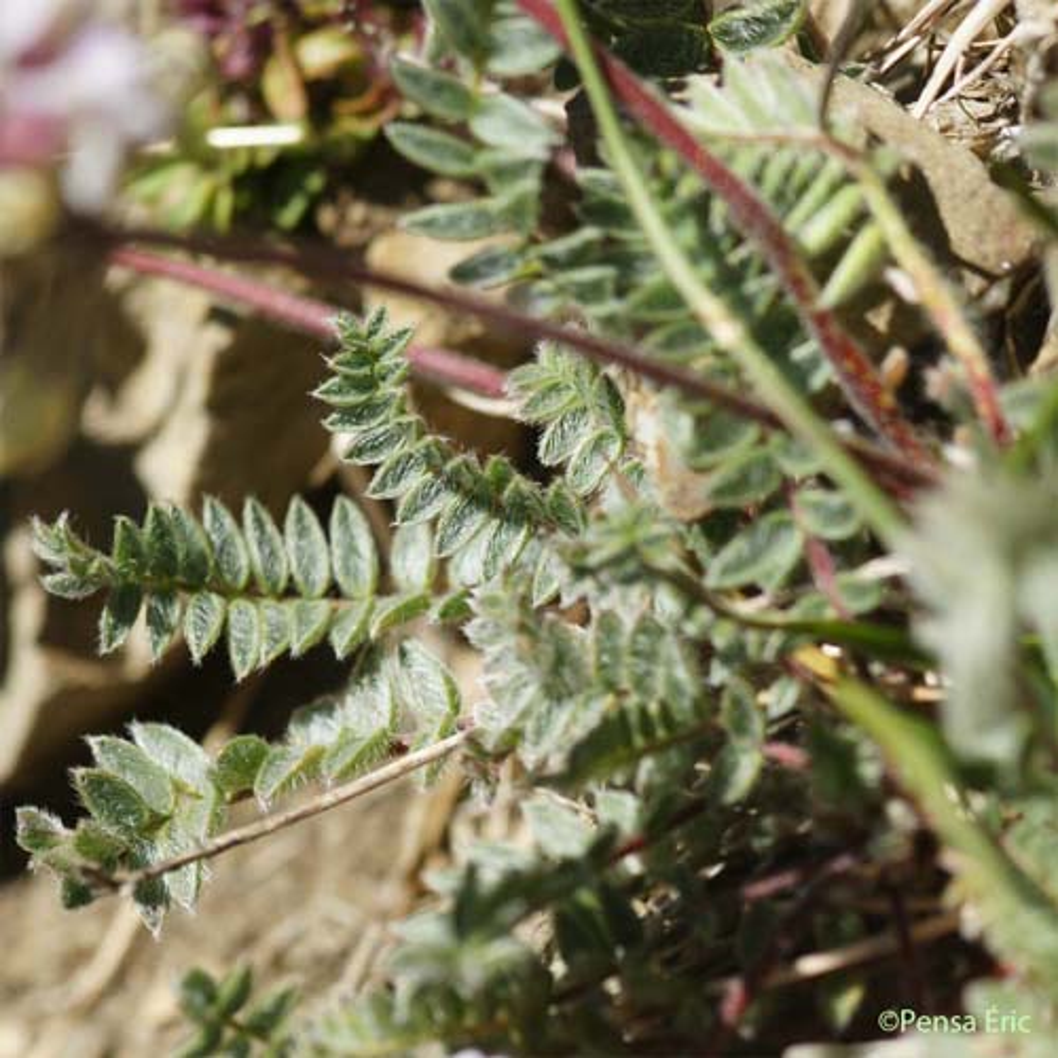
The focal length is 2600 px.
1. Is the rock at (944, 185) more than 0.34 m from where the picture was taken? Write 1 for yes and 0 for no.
0
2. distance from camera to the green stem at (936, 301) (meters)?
Roughly 0.160 m from the viewpoint.
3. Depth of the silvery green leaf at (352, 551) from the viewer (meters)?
0.195 m.
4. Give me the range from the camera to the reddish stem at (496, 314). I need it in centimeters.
Around 14.9 cm.
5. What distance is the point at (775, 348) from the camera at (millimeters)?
It's 163 mm away.
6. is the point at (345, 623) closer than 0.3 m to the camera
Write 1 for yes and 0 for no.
1
